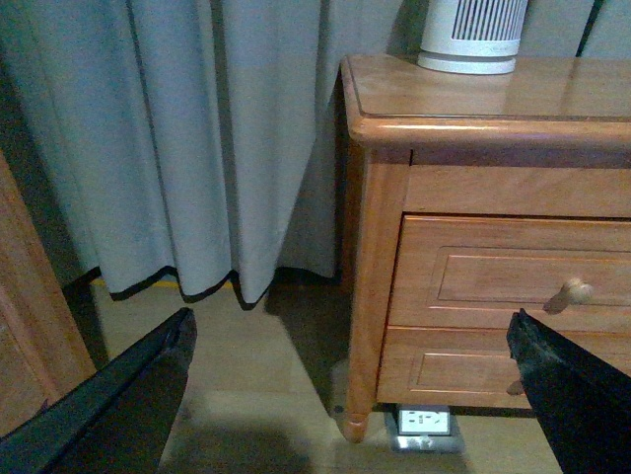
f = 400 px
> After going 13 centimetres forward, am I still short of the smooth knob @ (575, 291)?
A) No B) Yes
B) Yes
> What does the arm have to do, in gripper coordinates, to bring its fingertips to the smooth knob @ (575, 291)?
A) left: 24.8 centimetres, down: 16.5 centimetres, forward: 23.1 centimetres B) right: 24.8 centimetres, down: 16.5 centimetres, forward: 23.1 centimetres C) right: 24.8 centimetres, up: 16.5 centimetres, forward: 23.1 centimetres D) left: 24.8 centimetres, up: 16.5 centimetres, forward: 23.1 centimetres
B) right: 24.8 centimetres, down: 16.5 centimetres, forward: 23.1 centimetres
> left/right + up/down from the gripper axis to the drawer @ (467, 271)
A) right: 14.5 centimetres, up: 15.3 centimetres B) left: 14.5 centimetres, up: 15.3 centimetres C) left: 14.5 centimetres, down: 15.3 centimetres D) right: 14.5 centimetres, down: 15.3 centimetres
D) right: 14.5 centimetres, down: 15.3 centimetres
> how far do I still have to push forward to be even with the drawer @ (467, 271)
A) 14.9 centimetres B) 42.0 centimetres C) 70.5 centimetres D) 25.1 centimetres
D) 25.1 centimetres
